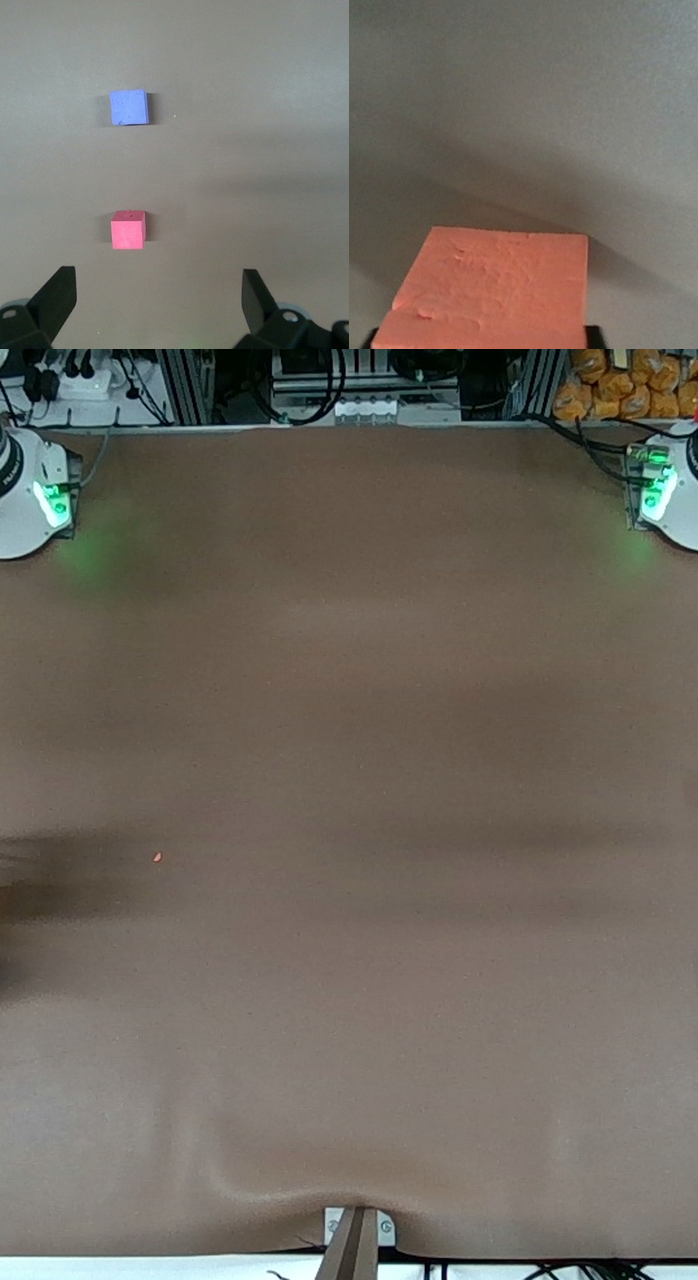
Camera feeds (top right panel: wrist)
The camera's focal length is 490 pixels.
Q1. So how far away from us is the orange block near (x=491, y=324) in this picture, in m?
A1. 0.14 m

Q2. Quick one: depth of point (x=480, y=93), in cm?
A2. 16 cm

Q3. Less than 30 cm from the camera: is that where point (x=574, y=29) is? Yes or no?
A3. yes

